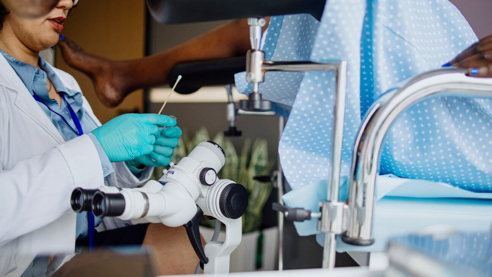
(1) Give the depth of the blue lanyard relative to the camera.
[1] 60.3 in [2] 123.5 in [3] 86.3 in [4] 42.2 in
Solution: 4
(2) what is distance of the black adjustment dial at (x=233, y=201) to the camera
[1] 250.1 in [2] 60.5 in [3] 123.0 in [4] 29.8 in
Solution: 4
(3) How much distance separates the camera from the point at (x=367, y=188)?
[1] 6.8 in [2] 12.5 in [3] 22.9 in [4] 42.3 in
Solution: 3
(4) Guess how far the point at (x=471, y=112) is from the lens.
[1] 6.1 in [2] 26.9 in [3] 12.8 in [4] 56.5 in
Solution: 2
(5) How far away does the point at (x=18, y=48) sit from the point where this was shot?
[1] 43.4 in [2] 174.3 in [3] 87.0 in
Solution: 1
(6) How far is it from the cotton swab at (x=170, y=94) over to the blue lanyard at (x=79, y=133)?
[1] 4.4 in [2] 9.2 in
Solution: 2
